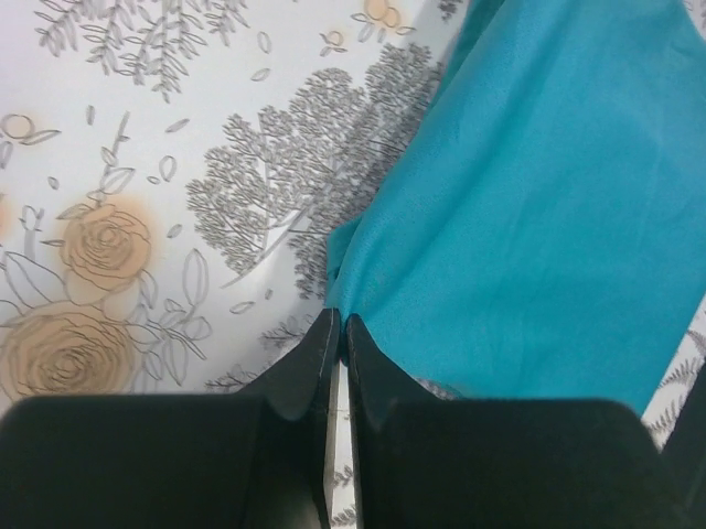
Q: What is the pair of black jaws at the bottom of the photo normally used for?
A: The jaws are normally used for grasping and holding objects.
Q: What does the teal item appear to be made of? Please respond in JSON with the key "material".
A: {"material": "fabric"}
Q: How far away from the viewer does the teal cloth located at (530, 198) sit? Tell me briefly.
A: I'd say 202 millimeters.
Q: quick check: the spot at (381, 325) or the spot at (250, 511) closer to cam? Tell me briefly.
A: That would be the spot at (250, 511).
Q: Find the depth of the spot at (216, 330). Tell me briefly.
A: Close to 162 millimeters.
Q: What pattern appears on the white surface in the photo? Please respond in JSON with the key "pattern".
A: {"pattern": "floral and leafy line drawings with orange-tinted flowers"}
